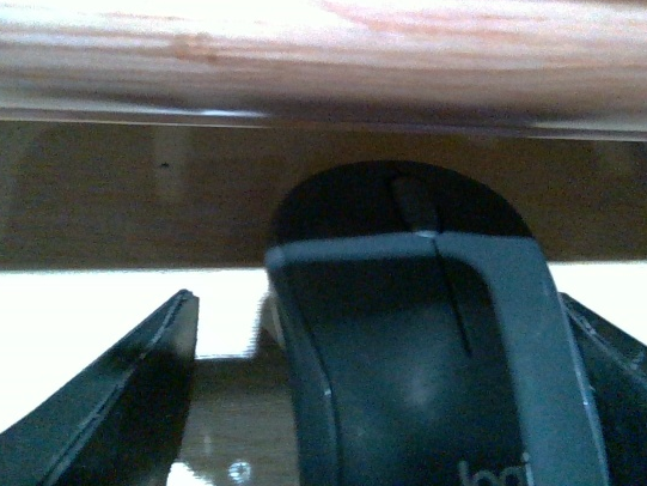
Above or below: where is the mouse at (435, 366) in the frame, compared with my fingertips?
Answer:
Below
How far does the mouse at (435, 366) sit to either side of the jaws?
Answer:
Right: 1 cm
